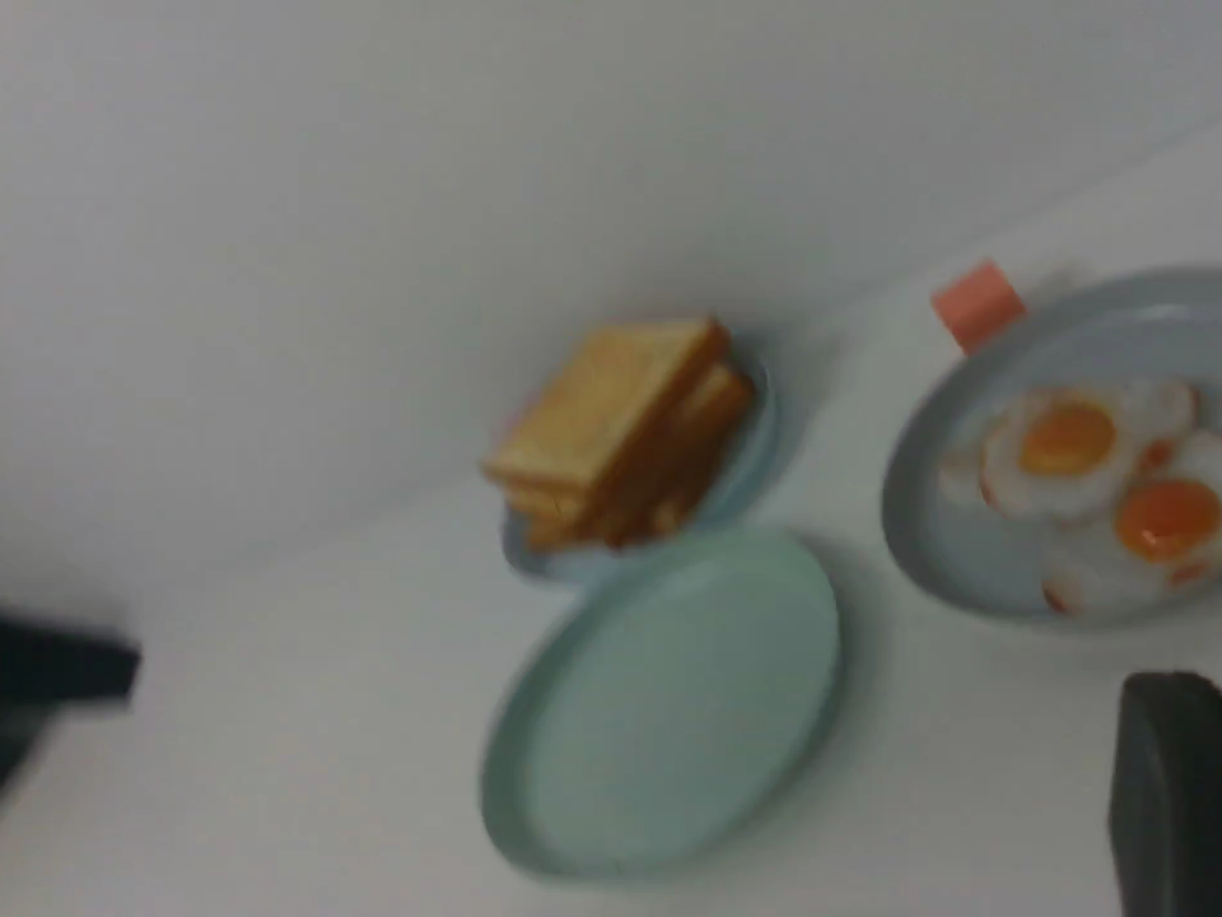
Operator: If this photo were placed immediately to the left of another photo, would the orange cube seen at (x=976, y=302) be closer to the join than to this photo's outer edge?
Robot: Yes
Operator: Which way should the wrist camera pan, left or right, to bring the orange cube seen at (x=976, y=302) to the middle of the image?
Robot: Right
